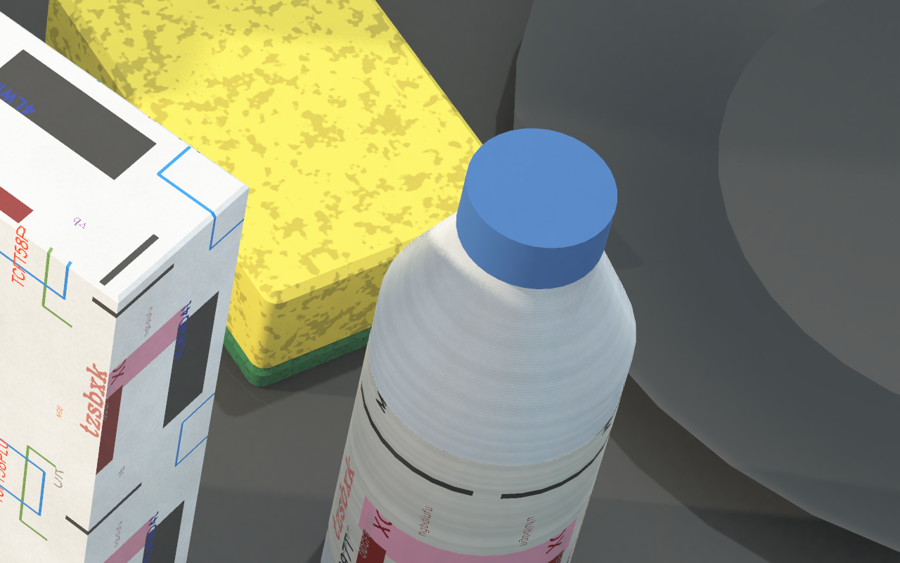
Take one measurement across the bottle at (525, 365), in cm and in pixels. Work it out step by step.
Physical span ≈ 5.2 cm
Edge pixels: (370, 332), (623, 387)
Apparent span = √((623 − 370)² + (387 − 332)²) = 259 px
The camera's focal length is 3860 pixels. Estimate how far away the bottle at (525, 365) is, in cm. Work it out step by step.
Distance from the camera = focal length × physical span / apparent span = 3860 × 5.2 / 259 = 77.5 cm
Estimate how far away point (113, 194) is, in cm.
69.4
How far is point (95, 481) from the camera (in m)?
0.723
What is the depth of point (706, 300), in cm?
90.8
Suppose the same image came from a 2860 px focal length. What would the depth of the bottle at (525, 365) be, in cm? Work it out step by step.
Distance from the camera = focal length × physical span / apparent span = 2860 × 5.2 / 259 = 57.4 cm
